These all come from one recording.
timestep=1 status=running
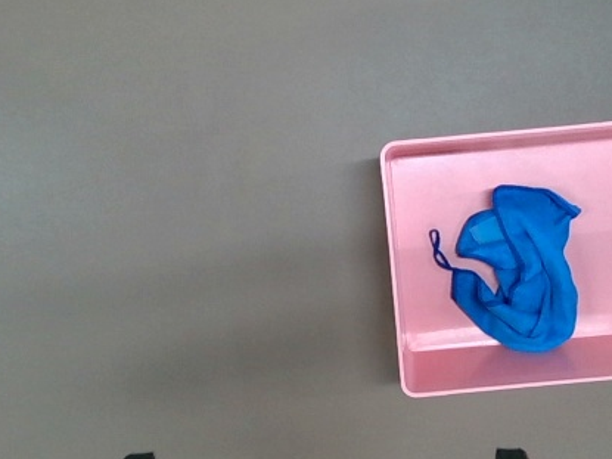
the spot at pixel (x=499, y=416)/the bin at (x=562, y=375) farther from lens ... the spot at pixel (x=499, y=416)
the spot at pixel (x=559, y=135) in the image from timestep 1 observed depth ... 53.7cm
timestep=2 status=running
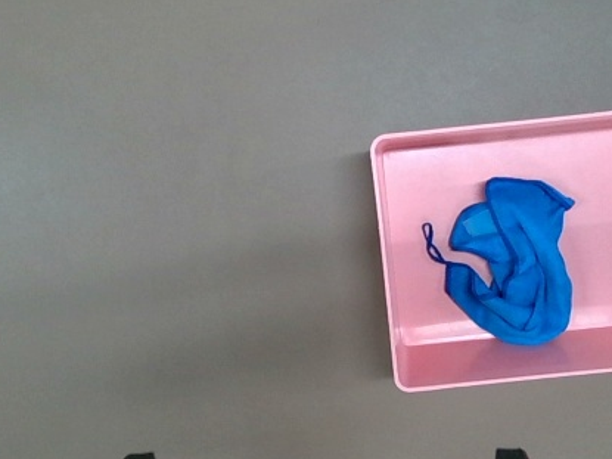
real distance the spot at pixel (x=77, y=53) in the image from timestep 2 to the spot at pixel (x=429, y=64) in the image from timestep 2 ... 37.1cm
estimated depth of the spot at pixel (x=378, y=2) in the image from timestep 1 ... 59.3cm
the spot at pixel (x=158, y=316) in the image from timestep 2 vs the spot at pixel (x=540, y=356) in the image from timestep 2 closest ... the spot at pixel (x=540, y=356) in the image from timestep 2
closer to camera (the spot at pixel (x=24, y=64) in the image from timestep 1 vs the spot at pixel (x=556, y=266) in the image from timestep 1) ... the spot at pixel (x=556, y=266) in the image from timestep 1
